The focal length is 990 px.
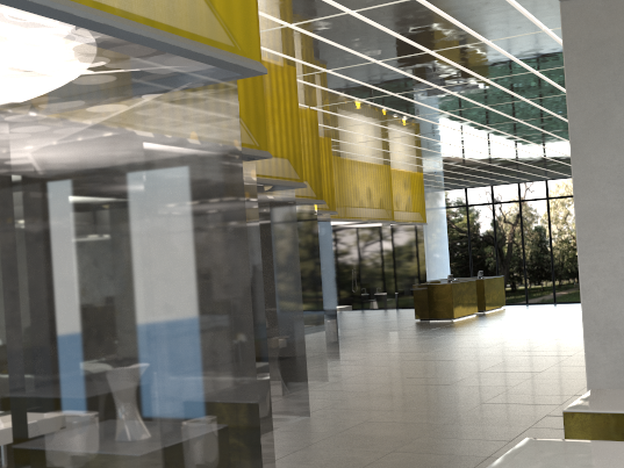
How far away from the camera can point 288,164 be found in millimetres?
16815

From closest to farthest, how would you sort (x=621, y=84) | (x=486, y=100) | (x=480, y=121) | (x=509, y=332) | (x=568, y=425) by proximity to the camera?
(x=568, y=425)
(x=621, y=84)
(x=486, y=100)
(x=480, y=121)
(x=509, y=332)

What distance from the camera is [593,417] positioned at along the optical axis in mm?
9366

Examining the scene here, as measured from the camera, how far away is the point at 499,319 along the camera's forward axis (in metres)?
41.3

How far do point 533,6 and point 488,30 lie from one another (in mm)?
1307

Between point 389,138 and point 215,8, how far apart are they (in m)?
22.9

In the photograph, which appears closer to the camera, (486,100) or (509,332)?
(486,100)

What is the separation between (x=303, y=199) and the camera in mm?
21425

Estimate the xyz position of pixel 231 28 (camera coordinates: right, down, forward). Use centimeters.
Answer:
(-52, -133, 655)

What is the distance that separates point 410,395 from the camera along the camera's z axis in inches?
770

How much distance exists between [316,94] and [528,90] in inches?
188

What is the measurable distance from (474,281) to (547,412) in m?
28.4

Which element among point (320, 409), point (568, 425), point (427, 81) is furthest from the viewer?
point (427, 81)

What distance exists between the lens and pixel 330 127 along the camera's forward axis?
25596mm

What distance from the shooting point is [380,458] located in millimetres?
13407

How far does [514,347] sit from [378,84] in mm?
11432

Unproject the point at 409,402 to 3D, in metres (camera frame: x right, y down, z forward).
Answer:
(1.63, 3.00, 18.63)

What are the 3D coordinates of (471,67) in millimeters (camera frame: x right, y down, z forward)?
(2700, -2959, 19260)

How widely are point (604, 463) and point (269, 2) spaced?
7772 millimetres

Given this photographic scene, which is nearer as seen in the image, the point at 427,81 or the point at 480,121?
the point at 427,81

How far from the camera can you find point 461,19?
50.0ft

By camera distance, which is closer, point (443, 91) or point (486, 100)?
point (443, 91)

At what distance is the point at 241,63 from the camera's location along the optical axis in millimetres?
6556
